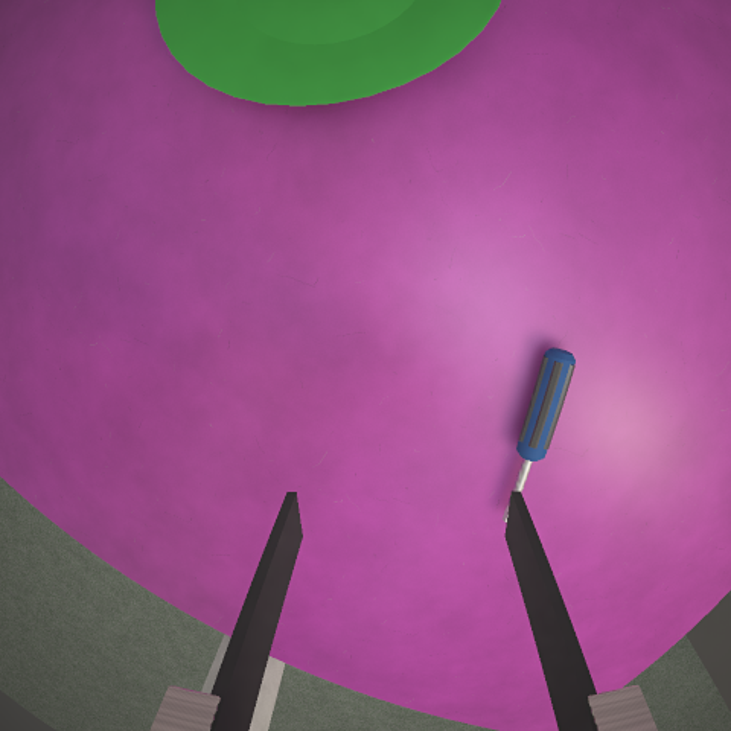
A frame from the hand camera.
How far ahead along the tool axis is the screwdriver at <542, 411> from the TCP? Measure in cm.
7.6 centimeters ahead.
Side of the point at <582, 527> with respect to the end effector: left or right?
Right for the point at <582, 527>.
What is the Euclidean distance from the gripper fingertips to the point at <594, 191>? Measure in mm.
199 millimeters, roughly.
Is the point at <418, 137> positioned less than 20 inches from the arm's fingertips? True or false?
True.
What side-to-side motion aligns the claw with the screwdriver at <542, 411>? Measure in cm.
Close to 7.7 centimeters to the right.
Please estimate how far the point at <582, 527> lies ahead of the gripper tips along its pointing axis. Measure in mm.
Close to 92 millimeters.
